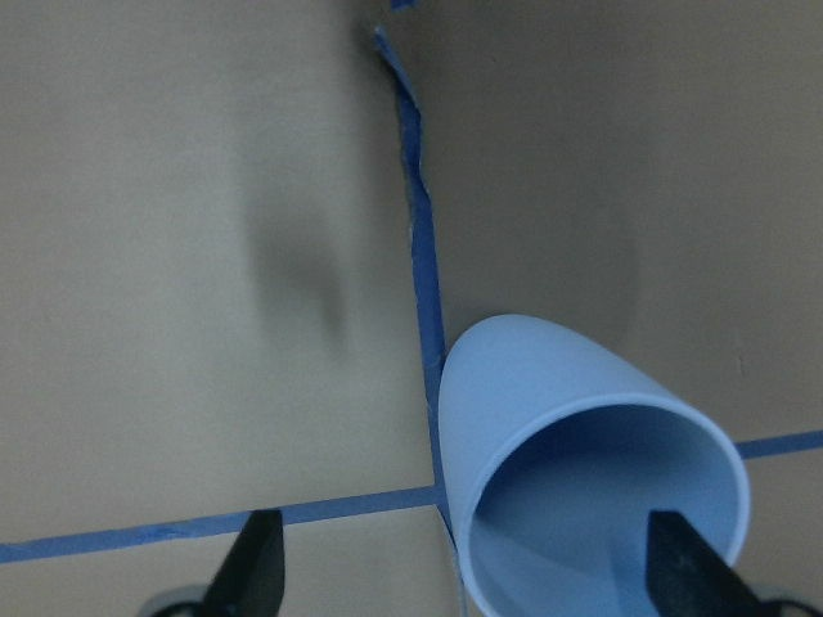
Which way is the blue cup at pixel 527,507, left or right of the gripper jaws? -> Going by the photo, right.
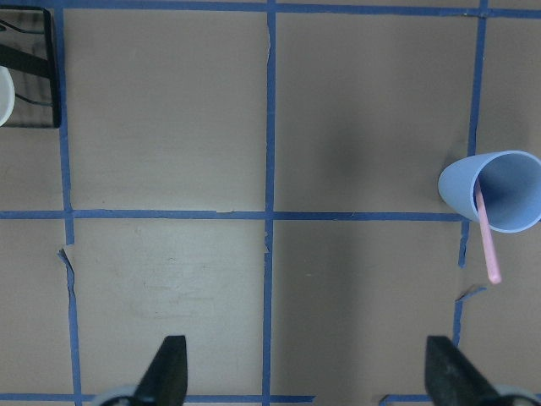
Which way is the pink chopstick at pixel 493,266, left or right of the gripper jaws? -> Going by the photo, right.
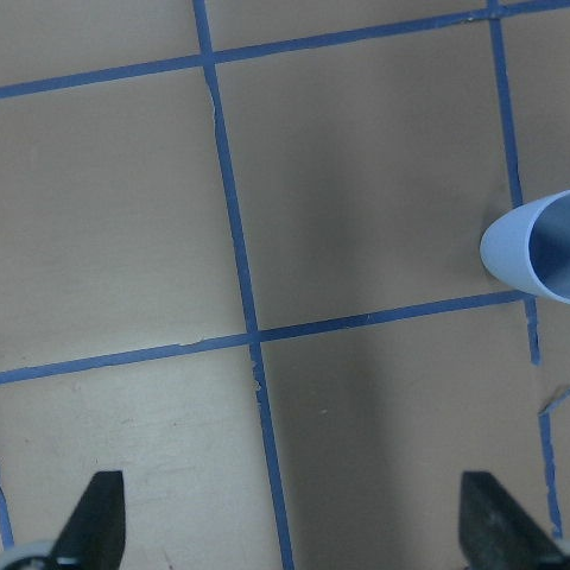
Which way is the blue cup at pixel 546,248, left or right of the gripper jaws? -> Going by the photo, right.
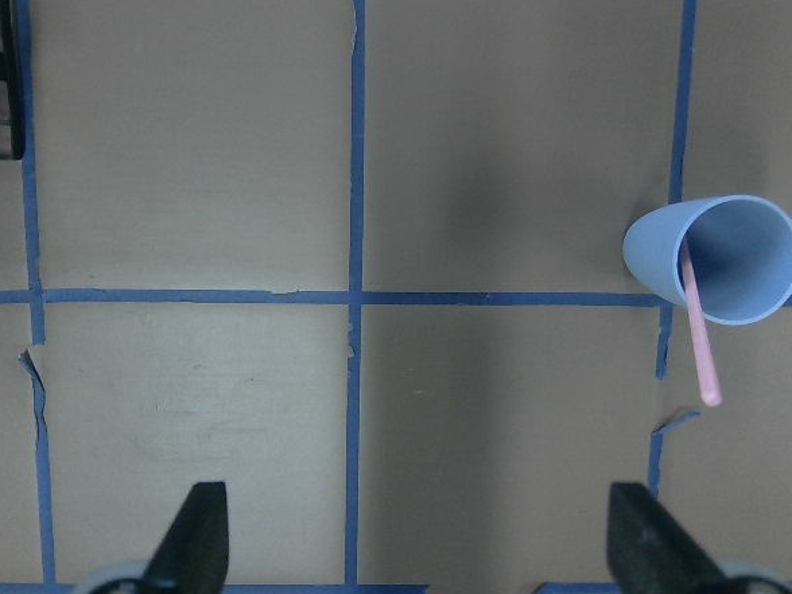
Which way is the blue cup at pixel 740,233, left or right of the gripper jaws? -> Going by the photo, right.
